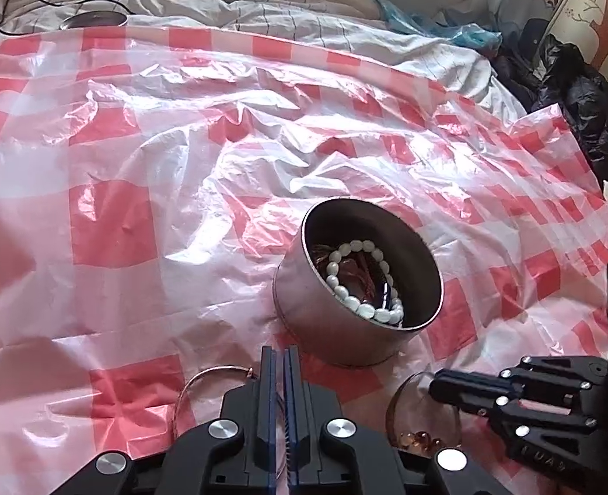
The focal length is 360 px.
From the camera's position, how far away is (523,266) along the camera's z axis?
36.5cm

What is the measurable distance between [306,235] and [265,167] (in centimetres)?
10.0

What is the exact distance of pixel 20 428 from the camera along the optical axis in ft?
0.349

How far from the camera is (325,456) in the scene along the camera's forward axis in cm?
7.1

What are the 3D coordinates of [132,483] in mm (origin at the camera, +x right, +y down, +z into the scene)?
(-36, 50, 58)

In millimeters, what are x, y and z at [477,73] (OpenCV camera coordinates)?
(502, -495, 857)

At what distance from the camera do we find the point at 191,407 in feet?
0.523

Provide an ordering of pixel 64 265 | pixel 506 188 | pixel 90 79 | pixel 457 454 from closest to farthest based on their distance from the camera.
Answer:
pixel 457 454 < pixel 64 265 < pixel 90 79 < pixel 506 188

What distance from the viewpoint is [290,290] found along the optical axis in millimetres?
199

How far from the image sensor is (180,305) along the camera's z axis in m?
0.185

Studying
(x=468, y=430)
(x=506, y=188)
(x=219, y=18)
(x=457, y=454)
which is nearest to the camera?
(x=457, y=454)

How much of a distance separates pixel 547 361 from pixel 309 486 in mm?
228

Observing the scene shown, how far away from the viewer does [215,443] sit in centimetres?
7.0

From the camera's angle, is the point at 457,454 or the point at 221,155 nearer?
the point at 457,454

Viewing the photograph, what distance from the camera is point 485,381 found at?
0.195 meters

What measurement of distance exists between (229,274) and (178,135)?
119 mm

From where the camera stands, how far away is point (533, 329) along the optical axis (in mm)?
302

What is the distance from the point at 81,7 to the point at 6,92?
11.34 inches

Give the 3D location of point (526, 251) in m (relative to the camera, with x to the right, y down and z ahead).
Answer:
(0.271, 0.001, 0.378)

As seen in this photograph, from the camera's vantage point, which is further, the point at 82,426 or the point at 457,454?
the point at 82,426

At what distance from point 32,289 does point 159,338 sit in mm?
72

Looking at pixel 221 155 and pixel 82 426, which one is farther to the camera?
pixel 221 155

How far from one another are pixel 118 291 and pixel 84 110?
0.548 feet
